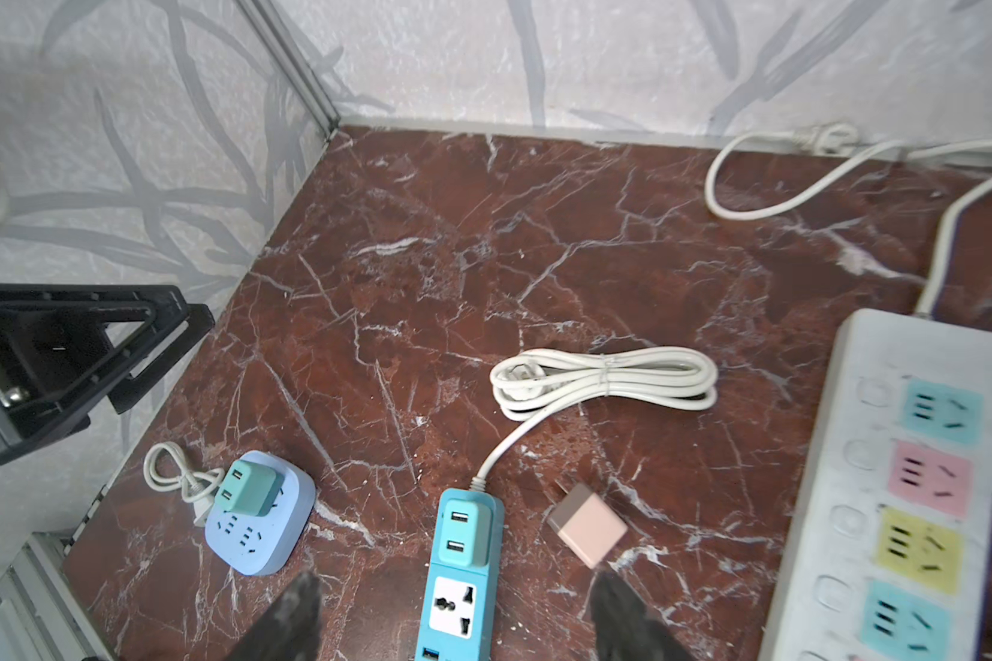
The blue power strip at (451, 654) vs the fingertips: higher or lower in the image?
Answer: lower
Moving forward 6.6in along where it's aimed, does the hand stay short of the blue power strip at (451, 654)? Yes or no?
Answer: no
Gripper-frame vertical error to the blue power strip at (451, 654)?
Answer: 22.9cm down
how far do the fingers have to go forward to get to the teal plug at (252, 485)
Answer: about 22.4cm
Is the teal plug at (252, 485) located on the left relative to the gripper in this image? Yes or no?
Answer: yes
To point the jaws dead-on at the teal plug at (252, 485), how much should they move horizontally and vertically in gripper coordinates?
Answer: 17.8cm left and 17.7cm down
